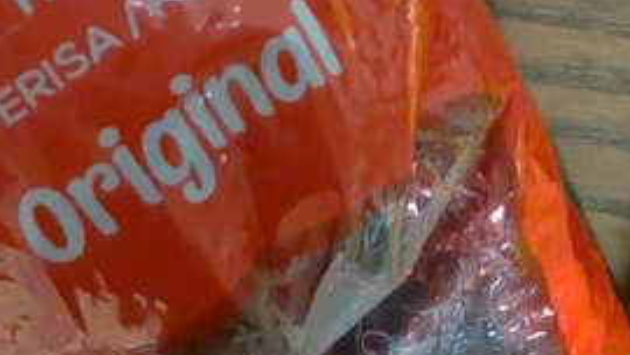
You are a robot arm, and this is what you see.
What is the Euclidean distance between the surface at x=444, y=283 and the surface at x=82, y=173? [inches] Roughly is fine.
Going straight from the surface at x=444, y=283 to the surface at x=82, y=173 covers 2 inches.

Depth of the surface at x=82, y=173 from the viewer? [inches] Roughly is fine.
The surface at x=82, y=173 appears at a camera distance of 3 inches.

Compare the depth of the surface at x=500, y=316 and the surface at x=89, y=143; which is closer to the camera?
Comparing the surface at x=500, y=316 with the surface at x=89, y=143, the nearer to the camera is the surface at x=89, y=143.

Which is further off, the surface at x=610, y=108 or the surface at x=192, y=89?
Comparing how far the surface at x=610, y=108 and the surface at x=192, y=89 are from the camera, the farther is the surface at x=610, y=108.

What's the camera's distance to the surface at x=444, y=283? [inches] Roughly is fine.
Relative to the camera, the surface at x=444, y=283 sits at a depth of 4 inches.

